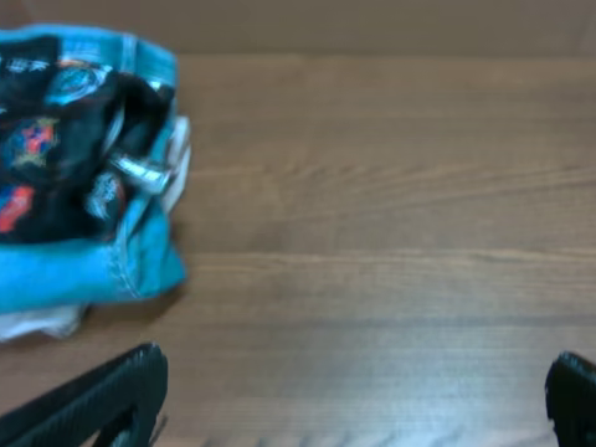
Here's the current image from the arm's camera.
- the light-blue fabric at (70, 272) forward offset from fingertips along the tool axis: 7 in
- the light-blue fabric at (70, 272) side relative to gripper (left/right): left
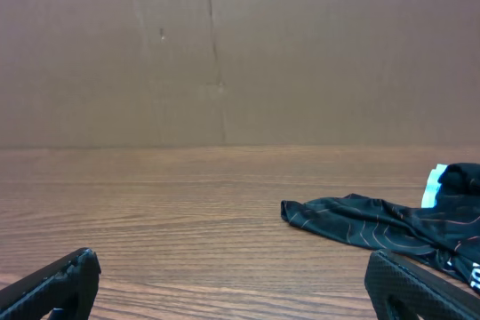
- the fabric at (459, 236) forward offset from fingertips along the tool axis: 7 in
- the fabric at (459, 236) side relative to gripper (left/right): right
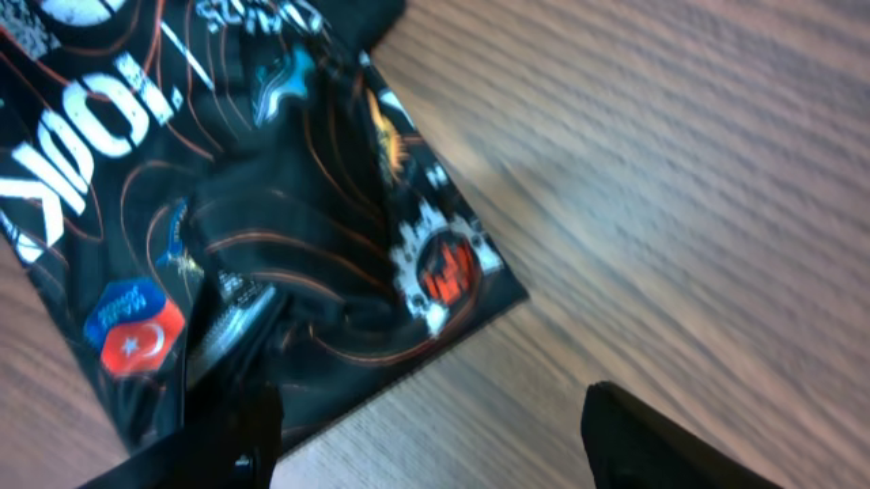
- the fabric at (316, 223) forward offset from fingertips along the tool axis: 3 in
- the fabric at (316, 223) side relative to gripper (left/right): left
